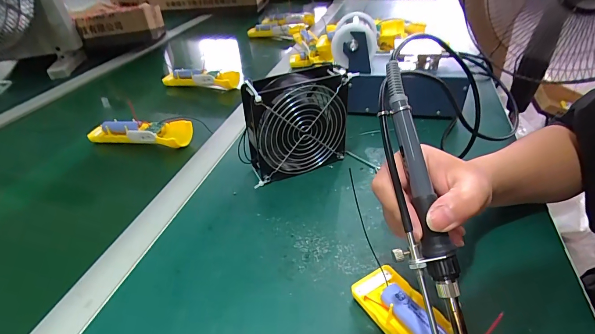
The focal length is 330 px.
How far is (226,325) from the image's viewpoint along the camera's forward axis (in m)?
0.27

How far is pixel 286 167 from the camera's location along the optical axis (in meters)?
0.41

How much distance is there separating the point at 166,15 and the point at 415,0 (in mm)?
922

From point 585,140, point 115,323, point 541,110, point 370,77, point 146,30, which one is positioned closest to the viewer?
point 115,323

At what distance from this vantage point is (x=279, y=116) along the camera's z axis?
359 millimetres

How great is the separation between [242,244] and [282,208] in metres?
0.06

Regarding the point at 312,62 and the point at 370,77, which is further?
the point at 312,62

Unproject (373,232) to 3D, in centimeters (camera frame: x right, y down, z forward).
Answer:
(8.0, 6.9, 34.4)

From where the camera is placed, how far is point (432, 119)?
0.50 metres

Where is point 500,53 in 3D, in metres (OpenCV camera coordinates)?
(0.448, -0.250, 0.717)

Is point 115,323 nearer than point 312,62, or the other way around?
point 115,323

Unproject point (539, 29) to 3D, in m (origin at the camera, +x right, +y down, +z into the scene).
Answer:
(0.515, -0.293, 0.693)

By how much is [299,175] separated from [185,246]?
0.535 feet

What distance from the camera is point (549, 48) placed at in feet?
2.29

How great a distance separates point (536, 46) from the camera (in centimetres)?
70.1

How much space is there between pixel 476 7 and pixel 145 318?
0.77m

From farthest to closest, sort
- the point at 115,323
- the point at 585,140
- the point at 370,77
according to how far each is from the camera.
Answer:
the point at 370,77, the point at 585,140, the point at 115,323

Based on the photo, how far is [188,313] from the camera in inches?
11.09

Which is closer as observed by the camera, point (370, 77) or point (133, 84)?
point (370, 77)

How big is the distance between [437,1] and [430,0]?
41mm

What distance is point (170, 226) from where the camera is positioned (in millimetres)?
359

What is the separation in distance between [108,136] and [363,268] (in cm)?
43.0

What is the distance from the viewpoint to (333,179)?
412 mm
